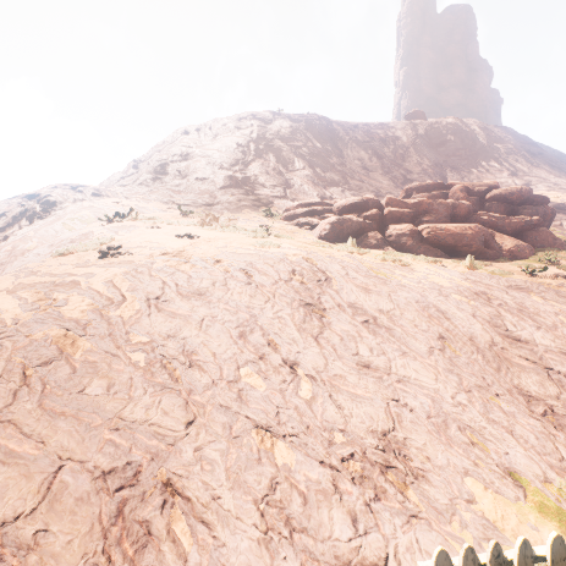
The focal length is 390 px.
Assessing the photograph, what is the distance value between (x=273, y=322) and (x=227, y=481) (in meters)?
3.31

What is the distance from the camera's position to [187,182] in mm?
29106

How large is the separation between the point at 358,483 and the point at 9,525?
341 centimetres

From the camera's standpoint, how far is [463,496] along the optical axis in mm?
4492

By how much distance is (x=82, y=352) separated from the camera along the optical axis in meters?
5.33

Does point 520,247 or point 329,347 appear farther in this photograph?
point 520,247

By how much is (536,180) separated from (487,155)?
24.6ft

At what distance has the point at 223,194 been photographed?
86.0 ft

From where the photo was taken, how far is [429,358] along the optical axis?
708 cm

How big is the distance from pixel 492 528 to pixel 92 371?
515 cm

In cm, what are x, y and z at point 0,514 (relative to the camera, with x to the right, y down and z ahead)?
(-243, 199, 321)

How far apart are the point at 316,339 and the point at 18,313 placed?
4741 millimetres

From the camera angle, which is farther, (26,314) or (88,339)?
(26,314)

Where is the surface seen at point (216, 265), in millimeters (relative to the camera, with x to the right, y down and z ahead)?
(-1430, -344, 8528)

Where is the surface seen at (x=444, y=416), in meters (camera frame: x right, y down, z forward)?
(2.44, 2.03, 5.77)

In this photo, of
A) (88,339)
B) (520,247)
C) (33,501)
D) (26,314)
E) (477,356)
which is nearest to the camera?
(33,501)

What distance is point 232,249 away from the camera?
392 inches

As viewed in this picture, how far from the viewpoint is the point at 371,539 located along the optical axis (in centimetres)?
375

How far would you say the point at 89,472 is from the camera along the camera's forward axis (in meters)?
3.73

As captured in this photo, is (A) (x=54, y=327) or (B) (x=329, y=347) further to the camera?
(B) (x=329, y=347)

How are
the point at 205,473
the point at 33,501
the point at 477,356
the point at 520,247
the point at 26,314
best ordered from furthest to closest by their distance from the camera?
the point at 520,247 > the point at 477,356 > the point at 26,314 > the point at 205,473 > the point at 33,501

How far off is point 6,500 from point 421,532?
13.2ft

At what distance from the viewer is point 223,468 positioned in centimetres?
412
